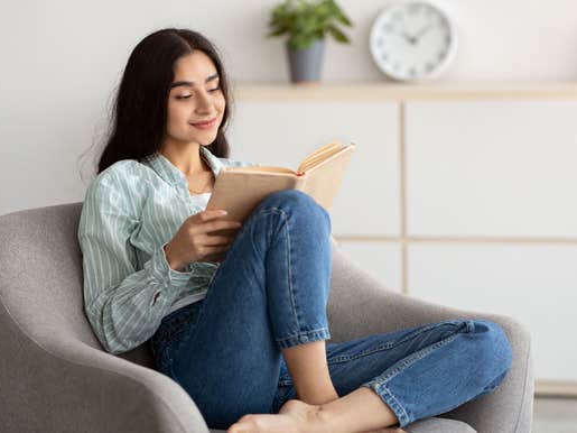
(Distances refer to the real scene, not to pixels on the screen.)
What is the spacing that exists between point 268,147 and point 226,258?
1783 millimetres

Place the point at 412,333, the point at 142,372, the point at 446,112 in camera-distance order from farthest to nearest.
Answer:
the point at 446,112
the point at 412,333
the point at 142,372

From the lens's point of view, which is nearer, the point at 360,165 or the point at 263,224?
the point at 263,224

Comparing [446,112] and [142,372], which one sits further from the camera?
[446,112]

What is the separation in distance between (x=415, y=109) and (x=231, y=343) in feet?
6.08

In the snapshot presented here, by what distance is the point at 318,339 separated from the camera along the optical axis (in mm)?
2085

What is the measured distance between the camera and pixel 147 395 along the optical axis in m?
1.81

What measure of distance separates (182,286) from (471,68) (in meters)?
2.13

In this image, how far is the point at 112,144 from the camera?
8.30 ft

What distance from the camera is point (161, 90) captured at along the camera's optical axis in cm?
243

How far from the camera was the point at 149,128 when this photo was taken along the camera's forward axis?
2464 millimetres

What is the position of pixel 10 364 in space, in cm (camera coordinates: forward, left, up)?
(211, 50, -27)

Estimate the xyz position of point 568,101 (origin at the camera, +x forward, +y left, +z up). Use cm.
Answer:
(372, -87, 36)

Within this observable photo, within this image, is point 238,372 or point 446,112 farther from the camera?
point 446,112

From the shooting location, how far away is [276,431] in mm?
1980

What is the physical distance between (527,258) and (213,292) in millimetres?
1891

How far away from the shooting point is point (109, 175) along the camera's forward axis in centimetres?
237

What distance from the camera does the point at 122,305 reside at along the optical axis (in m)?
2.26

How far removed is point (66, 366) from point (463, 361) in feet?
2.38

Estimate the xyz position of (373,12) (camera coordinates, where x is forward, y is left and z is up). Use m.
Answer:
(4.15, -0.30, 0.71)

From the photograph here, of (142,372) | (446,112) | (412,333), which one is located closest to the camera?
(142,372)

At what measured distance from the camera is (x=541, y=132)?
375 centimetres

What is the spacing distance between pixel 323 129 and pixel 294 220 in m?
1.80
